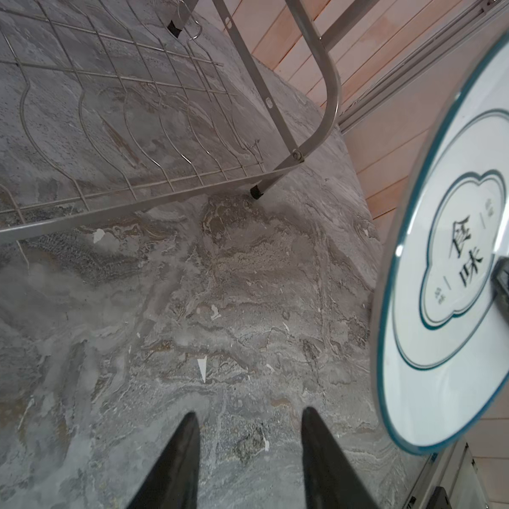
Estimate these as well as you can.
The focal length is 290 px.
Relative to the gripper, where exactly is the rack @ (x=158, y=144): left/right, above/below, ahead/behind in centimetres?
left 9.5 / up 5.6 / forward 24.8
